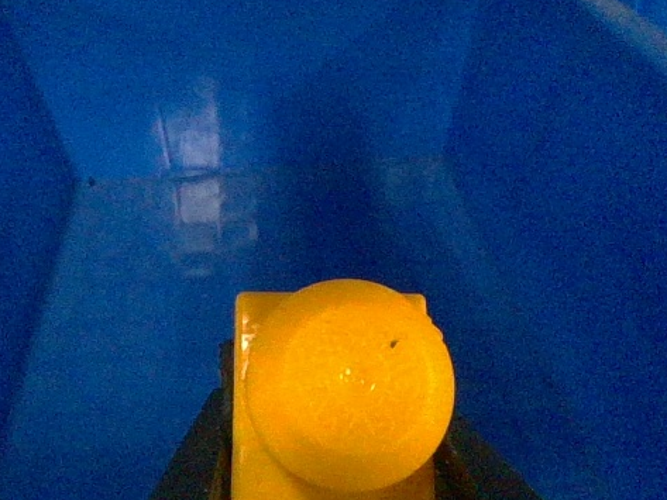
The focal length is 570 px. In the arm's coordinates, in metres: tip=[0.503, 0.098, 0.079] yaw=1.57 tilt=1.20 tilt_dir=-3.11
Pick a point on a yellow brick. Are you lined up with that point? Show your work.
Yellow brick: pixel (343, 400)
Spot straight below the gripper: (320, 412)
Offset right in the picture ≈ 0.003 m
Offset up in the picture ≈ -0.012 m, ignoring height (the point only appears above the landing spot because of the viewpoint)
Picture right, in the arm's axes = (cos(yaw), sin(yaw)) = (cos(1.57), sin(1.57)) = (0.001, 1.000)
Picture up, in the arm's axes = (-sin(yaw), cos(yaw)) = (-1.000, 0.001)
Move = offset right × picture right + offset up × picture up = 0.003 × (0.001, 1.000) + (-0.012) × (-1.000, 0.001) = (0.012, 0.003) m
Goal = tip + move = (0.503, 0.098) + (0.012, 0.003) = (0.515, 0.101) m
Distance to move = √(0.012² + 0.003²) = 0.012 m
Lined up (within 0.02 m)? 0.012 < 0.02, so yes
